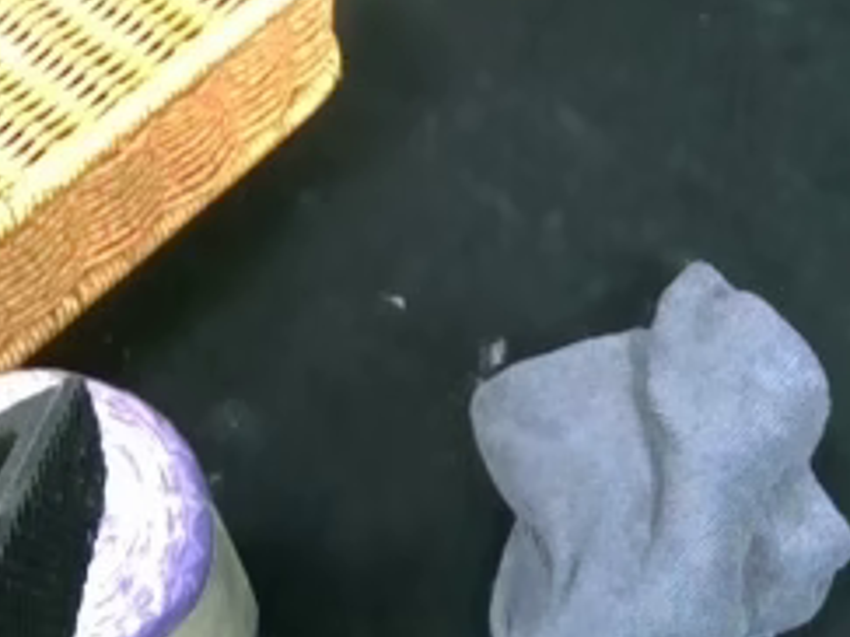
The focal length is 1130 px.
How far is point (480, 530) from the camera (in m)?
0.329
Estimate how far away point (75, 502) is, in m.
0.112
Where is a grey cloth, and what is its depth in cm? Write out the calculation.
Pixel: (676, 551)
Edge pixels: (493, 629), (812, 454)
Span in the image = √((812 − 493)² + (629 − 454)²) = 364 px
Physical span ≈ 9.4 cm
Distance from the camera = focal length × physical span ÷ span in the image = 1130 × 9.4 ÷ 364 = 29.2 cm
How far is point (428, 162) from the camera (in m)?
0.372
